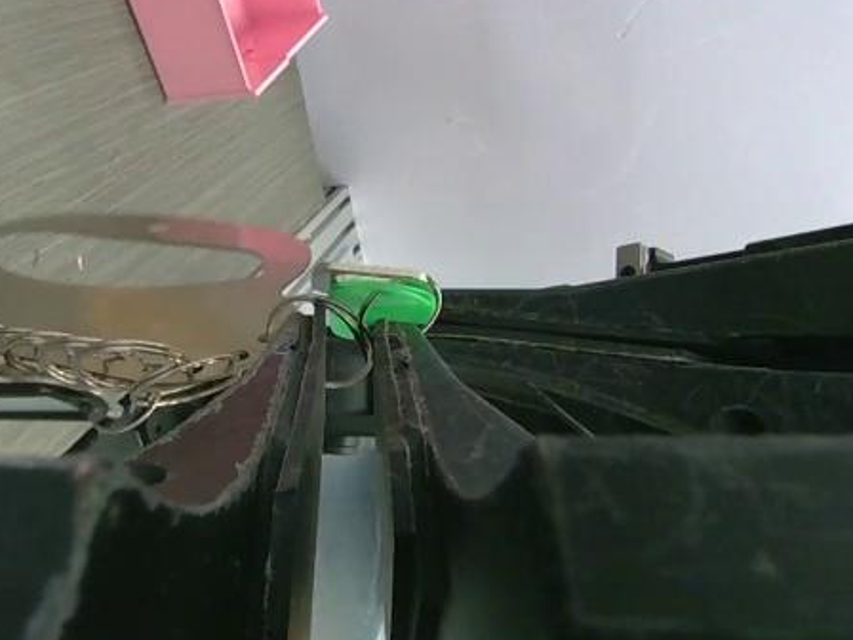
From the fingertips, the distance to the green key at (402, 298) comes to 1.2 centimetres.
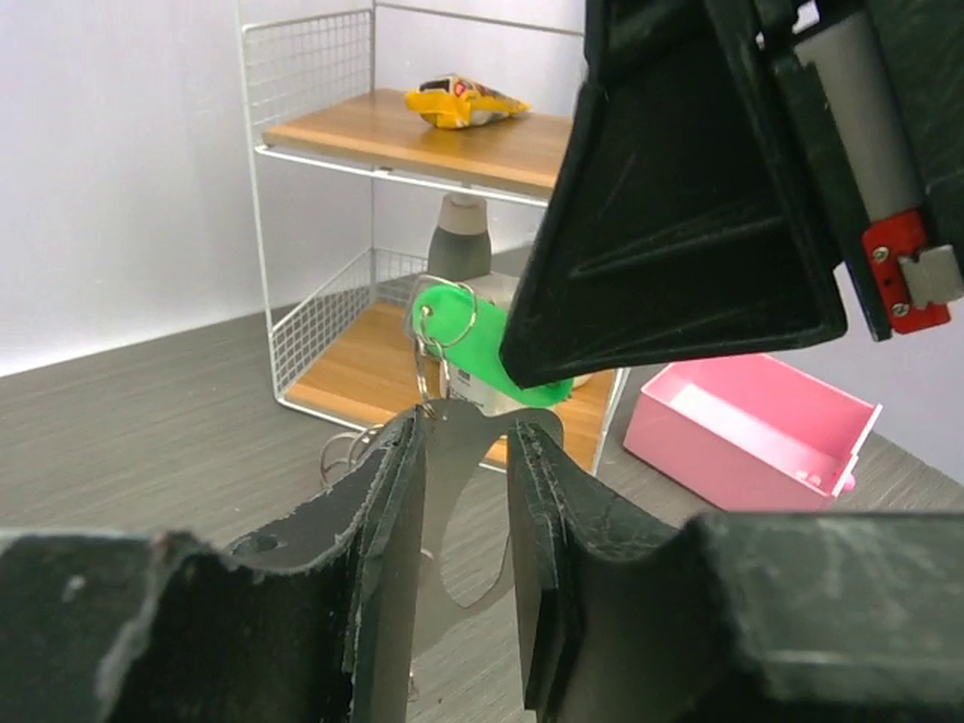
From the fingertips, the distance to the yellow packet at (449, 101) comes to 36.4 centimetres.
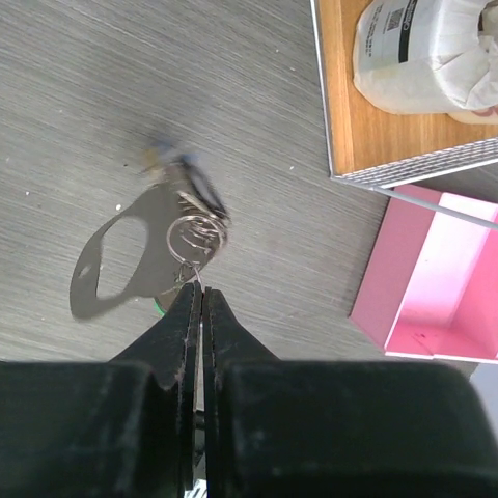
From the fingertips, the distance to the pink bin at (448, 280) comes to 43.9 centimetres.
